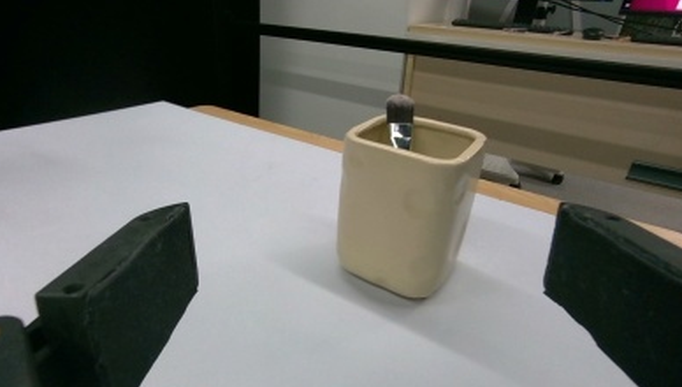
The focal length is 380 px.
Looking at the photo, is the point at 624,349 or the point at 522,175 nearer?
the point at 624,349

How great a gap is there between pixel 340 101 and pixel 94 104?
0.936 metres

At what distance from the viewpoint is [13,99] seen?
3.583 feet

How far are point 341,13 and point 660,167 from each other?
1203mm

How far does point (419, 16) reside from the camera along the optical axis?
1.449 meters

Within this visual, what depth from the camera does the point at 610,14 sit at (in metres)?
1.496

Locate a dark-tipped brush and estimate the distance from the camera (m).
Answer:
(398, 118), 0.286 m

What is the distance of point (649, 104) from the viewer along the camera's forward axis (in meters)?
1.129

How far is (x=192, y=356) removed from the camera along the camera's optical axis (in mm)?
213

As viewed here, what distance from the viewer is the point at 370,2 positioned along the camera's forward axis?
1.426m

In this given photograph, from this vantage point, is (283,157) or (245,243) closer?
(245,243)

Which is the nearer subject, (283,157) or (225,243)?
(225,243)

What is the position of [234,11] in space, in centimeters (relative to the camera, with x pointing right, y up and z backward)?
(-42.5, 72.9, -151.7)

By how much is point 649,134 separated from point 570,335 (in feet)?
4.041

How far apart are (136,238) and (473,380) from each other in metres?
0.206

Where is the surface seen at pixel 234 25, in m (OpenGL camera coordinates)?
(-0.417, 0.660, -1.488)

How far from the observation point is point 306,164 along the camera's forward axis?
0.479 m

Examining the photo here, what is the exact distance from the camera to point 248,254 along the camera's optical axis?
30.4 centimetres
